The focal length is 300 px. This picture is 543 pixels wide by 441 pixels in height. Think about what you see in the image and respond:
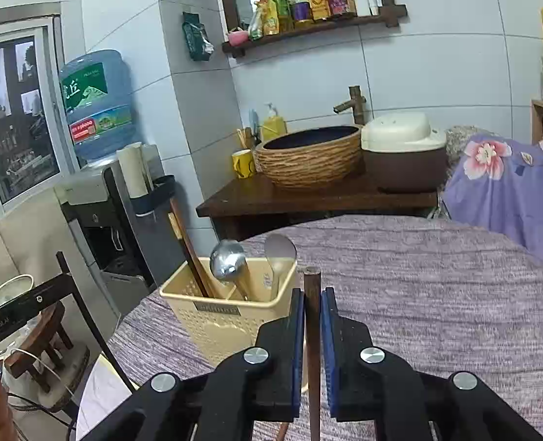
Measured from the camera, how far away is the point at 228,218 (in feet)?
3.417

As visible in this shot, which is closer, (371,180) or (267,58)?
(371,180)

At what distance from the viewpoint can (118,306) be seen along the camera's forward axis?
1.203 m

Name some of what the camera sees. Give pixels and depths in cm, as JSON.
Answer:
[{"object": "wooden counter", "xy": [311, 199], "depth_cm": 85.8}, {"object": "cream basket", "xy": [218, 321], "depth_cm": 28.7}, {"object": "rice cooker", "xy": [404, 150], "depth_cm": 66.4}]

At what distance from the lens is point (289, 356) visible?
0.080 m

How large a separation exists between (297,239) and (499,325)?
44.5cm

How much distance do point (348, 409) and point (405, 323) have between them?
0.352m

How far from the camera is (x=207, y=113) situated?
1119 millimetres

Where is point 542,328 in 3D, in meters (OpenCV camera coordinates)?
(0.341, 0.144, 0.249)

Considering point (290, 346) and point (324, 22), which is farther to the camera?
point (324, 22)

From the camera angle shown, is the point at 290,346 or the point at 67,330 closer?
the point at 290,346

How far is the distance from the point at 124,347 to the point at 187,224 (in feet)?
2.553

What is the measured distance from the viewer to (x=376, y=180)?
77.9cm

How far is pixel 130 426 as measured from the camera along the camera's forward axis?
0.173 feet

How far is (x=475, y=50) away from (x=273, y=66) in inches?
32.84

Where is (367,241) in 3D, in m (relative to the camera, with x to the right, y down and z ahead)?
(0.190, 0.041, 0.577)

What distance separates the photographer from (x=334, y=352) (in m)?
0.081

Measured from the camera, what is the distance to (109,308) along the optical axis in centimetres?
118.0
